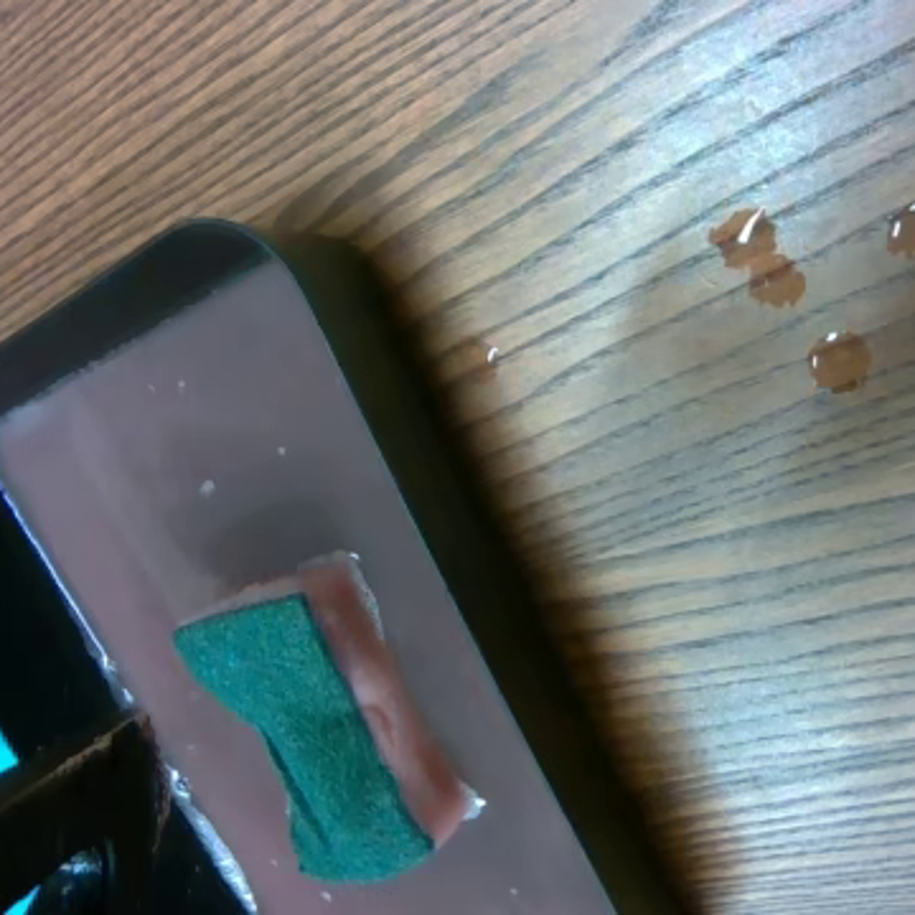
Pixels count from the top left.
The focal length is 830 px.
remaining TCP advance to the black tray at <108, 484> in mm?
About 165mm.
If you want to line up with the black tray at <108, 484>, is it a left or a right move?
Left.
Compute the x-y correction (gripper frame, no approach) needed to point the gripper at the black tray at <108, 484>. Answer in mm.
Left by 146mm; down by 48mm.
